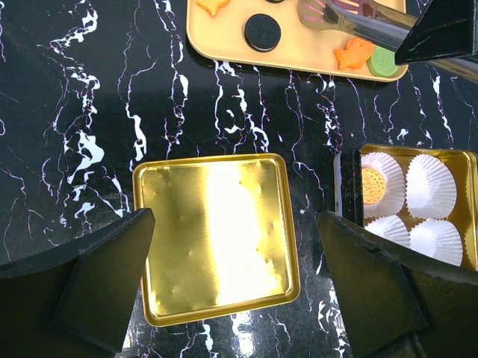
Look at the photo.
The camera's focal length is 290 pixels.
Question: Is the straight-line separation between the tray at pixel (222, 256) and the gripper's fingertips at most 30cm? (yes/no)
Answer: yes

Question: When the orange fish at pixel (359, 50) is moved to the tray at pixel (222, 256), is the motion up or down in the image?
Answer: down

Question: Would a person carrying the tray at pixel (222, 256) over to the orange fish have to move it toward the right or the left side of the photo?
Answer: right

